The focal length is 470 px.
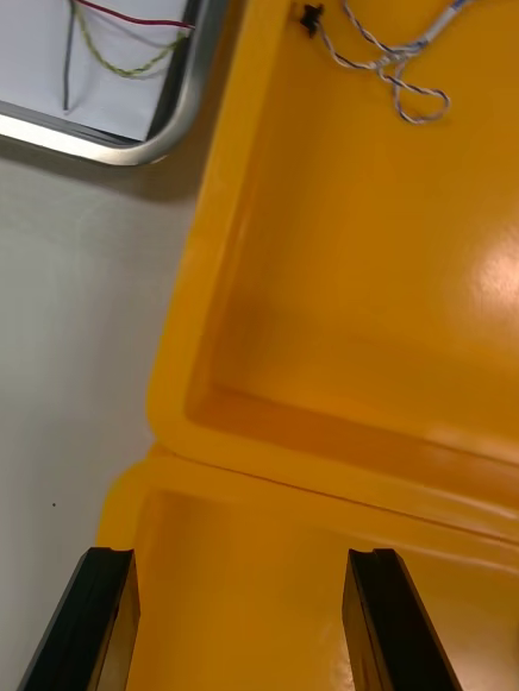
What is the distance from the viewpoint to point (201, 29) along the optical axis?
0.762ft

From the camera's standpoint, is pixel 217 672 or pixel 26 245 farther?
pixel 217 672

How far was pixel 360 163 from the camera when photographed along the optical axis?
24.8cm

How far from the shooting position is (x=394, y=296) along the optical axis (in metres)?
0.257

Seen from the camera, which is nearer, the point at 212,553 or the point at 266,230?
the point at 266,230

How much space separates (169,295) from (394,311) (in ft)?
0.405

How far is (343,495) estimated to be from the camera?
0.669ft

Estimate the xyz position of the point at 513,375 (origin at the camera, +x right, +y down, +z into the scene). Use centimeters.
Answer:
(14.0, 1.6, 26.4)

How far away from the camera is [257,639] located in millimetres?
278

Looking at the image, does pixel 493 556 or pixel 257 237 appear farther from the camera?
pixel 257 237

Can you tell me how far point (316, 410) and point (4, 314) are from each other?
18.1 cm

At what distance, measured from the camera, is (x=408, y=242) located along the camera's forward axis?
0.833 feet

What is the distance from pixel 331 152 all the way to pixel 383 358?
4.50 inches

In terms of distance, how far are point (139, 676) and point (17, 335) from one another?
8.41 inches

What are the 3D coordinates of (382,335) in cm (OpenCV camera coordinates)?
(6.7, -0.5, 26.0)

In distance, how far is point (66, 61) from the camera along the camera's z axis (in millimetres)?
239

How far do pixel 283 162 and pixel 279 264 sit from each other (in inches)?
2.13

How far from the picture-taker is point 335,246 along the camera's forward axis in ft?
0.832

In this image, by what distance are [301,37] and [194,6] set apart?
0.058m

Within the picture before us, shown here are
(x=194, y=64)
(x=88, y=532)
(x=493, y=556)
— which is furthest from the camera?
(x=88, y=532)

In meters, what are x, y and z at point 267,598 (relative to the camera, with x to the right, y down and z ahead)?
(0.004, 0.148, 0.276)

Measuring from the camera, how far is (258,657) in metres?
0.279

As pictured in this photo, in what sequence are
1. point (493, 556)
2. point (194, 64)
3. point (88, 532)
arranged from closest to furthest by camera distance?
point (493, 556) → point (194, 64) → point (88, 532)
